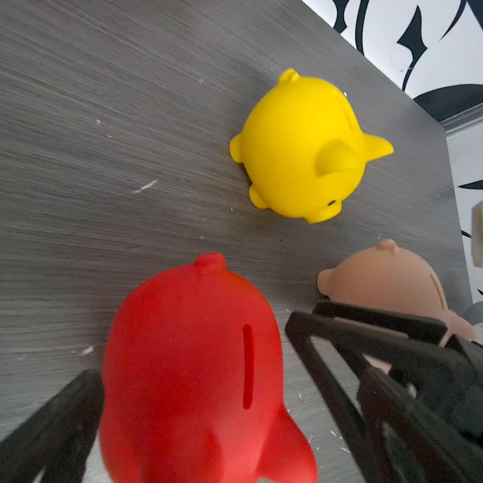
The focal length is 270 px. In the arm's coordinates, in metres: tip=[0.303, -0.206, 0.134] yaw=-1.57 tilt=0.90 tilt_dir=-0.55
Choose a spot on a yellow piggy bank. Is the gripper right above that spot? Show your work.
Yellow piggy bank: pixel (303, 149)
Going straight down, the gripper lands at: (193, 372)
Gap right in the picture ≈ 0.092 m
Gap up in the picture ≈ 0.135 m
Picture right, in the arm's axes = (cos(yaw), sin(yaw)) = (cos(-1.57), sin(-1.57)) = (0.001, -1.000)
Picture up, in the arm's axes = (-sin(yaw), cos(yaw)) = (1.000, 0.001)
Move = gap right · picture right + gap up · picture up = 0.092 · (0.001, -1.000) + 0.135 · (1.000, 0.001) = (0.135, -0.092) m
New position = tip + move = (0.303, -0.206) + (0.135, -0.092) = (0.438, -0.298) m
Distance to move = √(0.135² + (-0.092)²) = 0.163 m
Lined up (within 0.02 m)? 0.163 ≥ 0.02, so no
